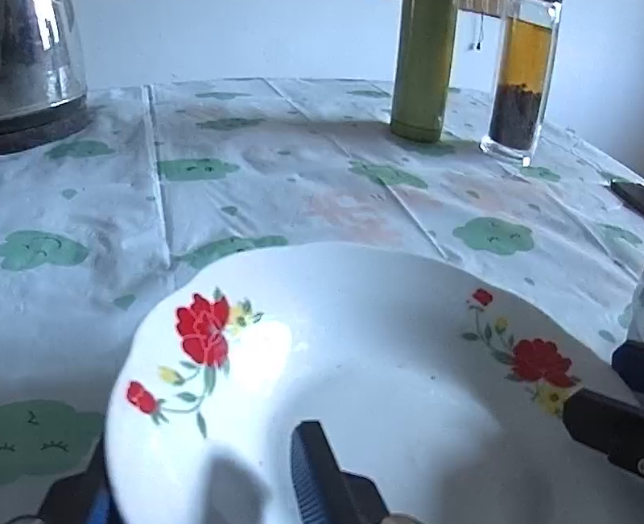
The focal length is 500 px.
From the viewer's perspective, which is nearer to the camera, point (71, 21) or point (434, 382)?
point (434, 382)

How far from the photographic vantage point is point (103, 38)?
144.2cm

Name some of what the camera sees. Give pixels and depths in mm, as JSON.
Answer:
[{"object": "table", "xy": [31, 341], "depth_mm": 197}]

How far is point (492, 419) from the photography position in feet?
0.546

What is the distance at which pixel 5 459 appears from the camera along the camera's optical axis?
143 mm

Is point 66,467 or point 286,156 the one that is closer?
point 66,467

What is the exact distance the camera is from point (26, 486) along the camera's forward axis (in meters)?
0.136

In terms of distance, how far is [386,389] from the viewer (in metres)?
0.170

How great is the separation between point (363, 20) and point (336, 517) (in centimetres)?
195.7

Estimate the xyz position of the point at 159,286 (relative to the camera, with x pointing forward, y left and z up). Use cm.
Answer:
(24.3, 8.3, -1.2)

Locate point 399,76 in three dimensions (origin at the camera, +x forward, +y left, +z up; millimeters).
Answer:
(500, -90, 197)

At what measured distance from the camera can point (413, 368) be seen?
0.586ft

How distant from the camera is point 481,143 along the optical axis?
0.532 m

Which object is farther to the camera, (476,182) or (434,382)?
(476,182)

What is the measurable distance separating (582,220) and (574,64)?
91.05 inches

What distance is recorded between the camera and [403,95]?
50.4 centimetres

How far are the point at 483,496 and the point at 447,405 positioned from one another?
3.7cm
